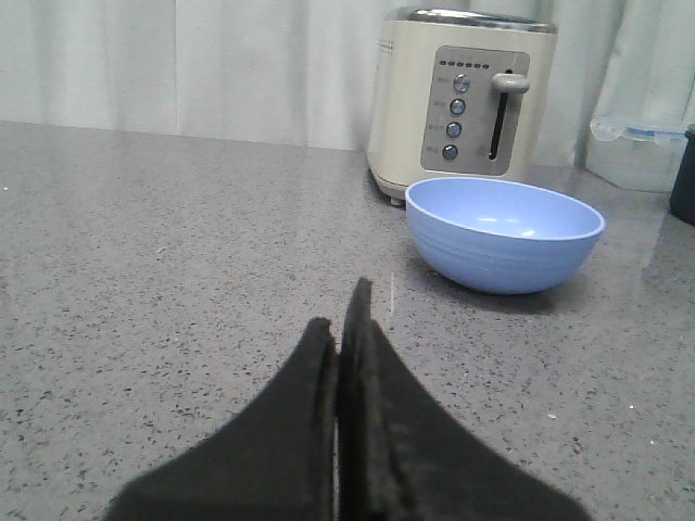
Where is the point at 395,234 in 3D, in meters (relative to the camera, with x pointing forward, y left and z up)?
(0.460, -0.041, 0.001)

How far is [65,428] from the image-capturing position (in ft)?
0.717

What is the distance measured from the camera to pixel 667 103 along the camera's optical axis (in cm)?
75.4

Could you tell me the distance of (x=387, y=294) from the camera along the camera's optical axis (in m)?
0.351

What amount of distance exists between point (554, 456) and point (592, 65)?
2.120 ft

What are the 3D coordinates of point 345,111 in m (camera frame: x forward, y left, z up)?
(0.749, 0.004, 0.176)

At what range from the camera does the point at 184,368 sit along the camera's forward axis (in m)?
0.261

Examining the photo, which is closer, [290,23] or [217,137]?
[290,23]

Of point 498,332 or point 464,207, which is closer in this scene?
point 498,332

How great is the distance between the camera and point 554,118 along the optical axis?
0.752 metres

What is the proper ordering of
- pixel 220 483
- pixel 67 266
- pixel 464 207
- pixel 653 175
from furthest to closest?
pixel 653 175
pixel 464 207
pixel 67 266
pixel 220 483

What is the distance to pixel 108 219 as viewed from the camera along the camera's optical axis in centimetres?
43.7

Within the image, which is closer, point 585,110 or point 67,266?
point 67,266

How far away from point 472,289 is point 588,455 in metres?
0.155

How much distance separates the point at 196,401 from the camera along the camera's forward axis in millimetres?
240

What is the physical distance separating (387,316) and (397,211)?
0.212m

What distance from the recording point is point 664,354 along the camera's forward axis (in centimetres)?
31.2

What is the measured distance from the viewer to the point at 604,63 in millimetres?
733

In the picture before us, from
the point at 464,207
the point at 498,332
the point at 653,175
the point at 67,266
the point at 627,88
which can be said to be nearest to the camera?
the point at 498,332

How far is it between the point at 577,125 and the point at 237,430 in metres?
0.786

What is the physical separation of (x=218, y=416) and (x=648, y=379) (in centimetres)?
22.2

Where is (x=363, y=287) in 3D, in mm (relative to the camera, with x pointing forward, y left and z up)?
(140, -4, -13)

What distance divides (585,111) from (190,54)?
54.8 cm
